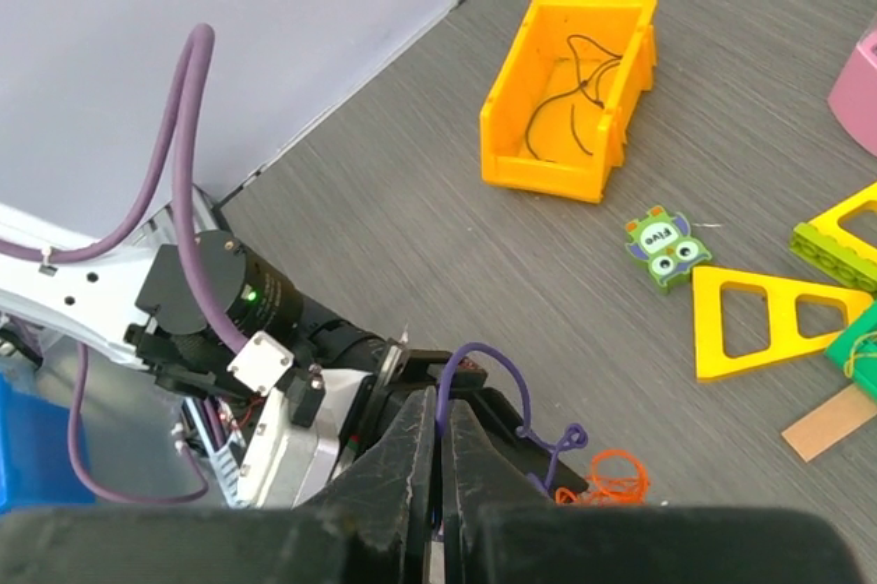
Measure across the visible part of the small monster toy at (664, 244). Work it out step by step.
Physical span ≈ 6.4 cm
Endpoints: (643, 219), (690, 274)
Span in the image = √((690 − 643)² + (274 − 219)²) = 72 px
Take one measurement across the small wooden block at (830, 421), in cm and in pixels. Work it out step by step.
Physical span ≈ 6.2 cm
Endpoints: (793, 447), (867, 397)
Span in the image = √((867 − 793)² + (447 − 397)²) = 89 px
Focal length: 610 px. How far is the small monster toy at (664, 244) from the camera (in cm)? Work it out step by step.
Depth = focal length × physical span / span in the image = 610 × 6.4 / 72 = 54.2 cm
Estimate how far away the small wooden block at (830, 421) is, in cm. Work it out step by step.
Depth = focal length × physical span / span in the image = 610 × 6.2 / 89 = 42.5 cm
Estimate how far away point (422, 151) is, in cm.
66.8
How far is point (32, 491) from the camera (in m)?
0.58
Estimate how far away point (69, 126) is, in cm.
65.9
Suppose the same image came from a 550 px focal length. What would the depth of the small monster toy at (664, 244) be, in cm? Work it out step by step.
Depth = focal length × physical span / span in the image = 550 × 6.4 / 72 = 48.9 cm
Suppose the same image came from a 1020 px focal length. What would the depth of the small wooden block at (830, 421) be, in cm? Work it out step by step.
Depth = focal length × physical span / span in the image = 1020 × 6.2 / 89 = 71.1 cm
